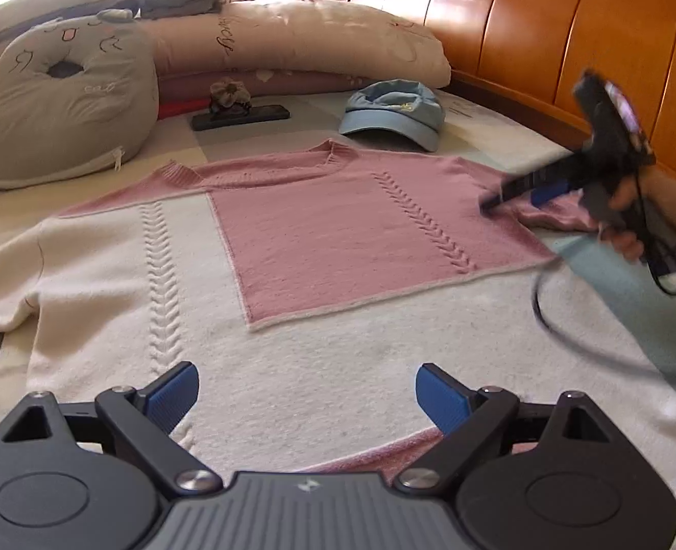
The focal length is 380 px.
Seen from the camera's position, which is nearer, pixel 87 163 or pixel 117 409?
pixel 117 409

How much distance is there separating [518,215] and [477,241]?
83 millimetres

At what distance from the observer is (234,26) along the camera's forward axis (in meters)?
0.593

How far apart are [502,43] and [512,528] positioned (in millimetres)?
1046

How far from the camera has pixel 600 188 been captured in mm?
263

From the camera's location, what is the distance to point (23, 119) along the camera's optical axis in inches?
13.87

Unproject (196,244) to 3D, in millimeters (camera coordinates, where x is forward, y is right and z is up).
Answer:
(292, -114, 25)

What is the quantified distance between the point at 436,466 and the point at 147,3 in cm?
82.8

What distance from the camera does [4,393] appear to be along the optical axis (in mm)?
160

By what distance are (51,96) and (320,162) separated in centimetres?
40.1

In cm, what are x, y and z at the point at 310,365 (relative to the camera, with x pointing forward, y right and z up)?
(20.8, -1.5, -5.1)

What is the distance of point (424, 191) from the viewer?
397 mm

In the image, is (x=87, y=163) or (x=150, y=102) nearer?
(x=87, y=163)

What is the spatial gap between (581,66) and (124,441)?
937 millimetres

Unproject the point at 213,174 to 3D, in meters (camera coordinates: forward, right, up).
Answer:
(0.395, -0.137, 0.113)

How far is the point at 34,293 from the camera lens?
20.3 centimetres

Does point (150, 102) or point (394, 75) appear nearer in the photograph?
point (150, 102)

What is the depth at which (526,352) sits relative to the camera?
22.8 centimetres

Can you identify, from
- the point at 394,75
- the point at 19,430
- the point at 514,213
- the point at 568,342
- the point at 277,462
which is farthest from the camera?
the point at 394,75

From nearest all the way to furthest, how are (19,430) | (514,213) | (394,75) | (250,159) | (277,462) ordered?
(19,430) < (277,462) < (514,213) < (250,159) < (394,75)

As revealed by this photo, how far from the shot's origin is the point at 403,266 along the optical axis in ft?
0.947

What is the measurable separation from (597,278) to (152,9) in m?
0.835

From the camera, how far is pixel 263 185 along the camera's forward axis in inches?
14.88
